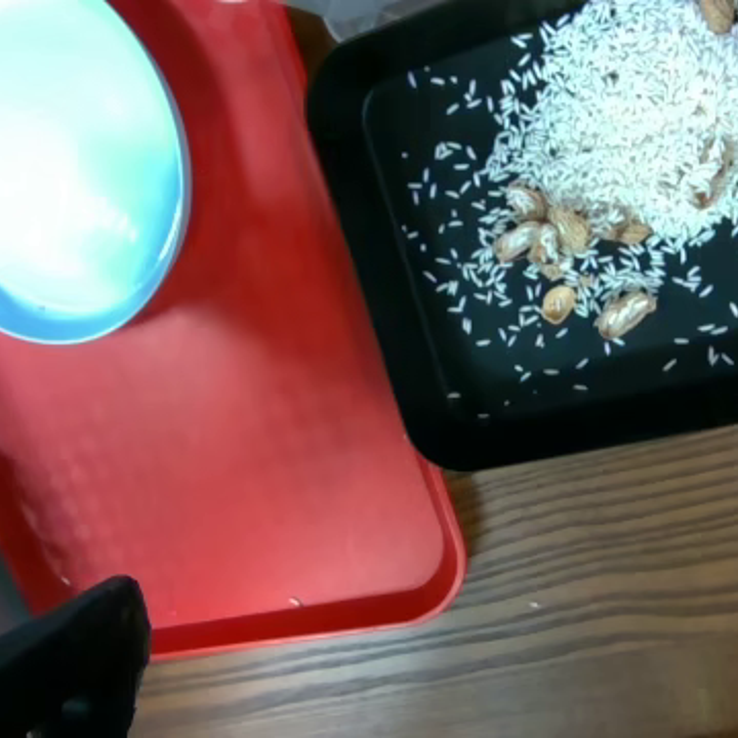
From the hand's current position, the round plate at pixel (27, 132) is to the left.
The approach-axis offset between the TCP and the round plate at pixel (27, 132) is 285 mm.
In the wrist view, the vertical jog that puts the tool tip in line with the round plate at pixel (27, 132) is 40 mm up.
Relative to my fingers, the red serving tray at pixel (187, 458) is on my left.
